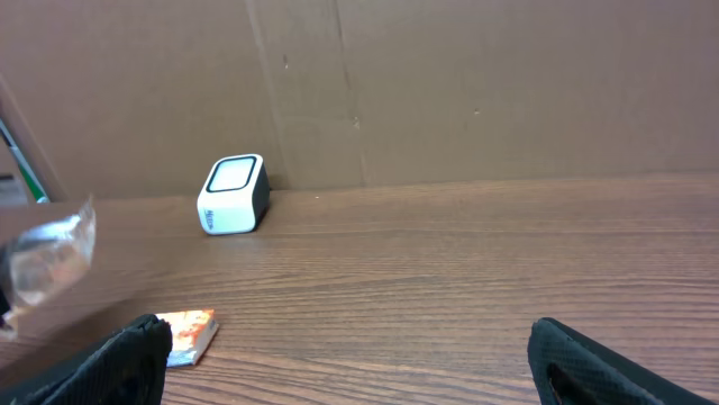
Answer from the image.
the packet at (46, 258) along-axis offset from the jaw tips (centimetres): 17
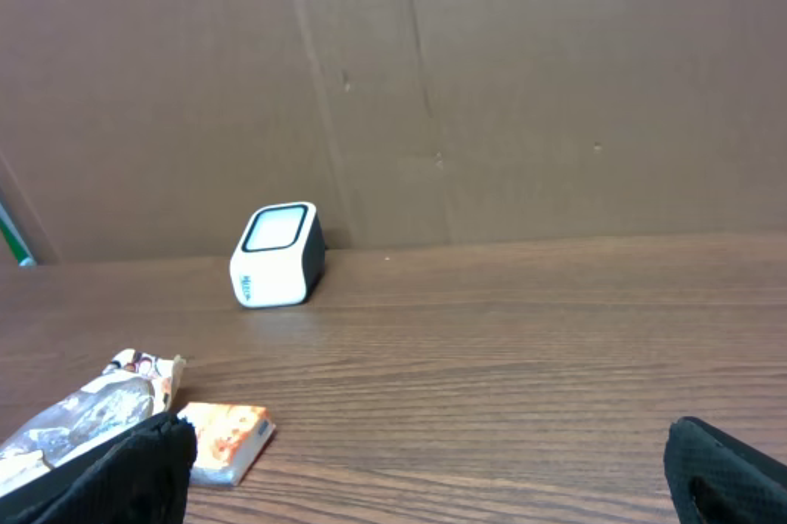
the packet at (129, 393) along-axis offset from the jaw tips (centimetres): 24
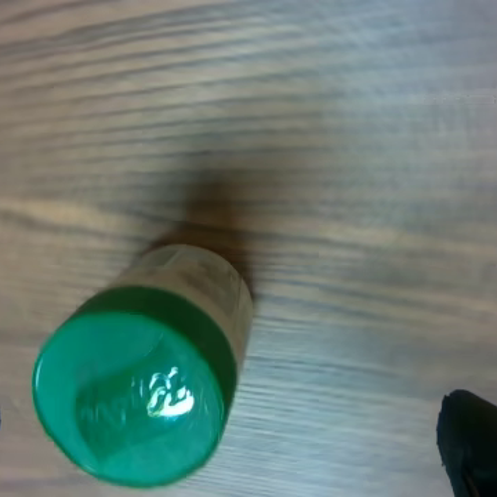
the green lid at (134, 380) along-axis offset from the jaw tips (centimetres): 3
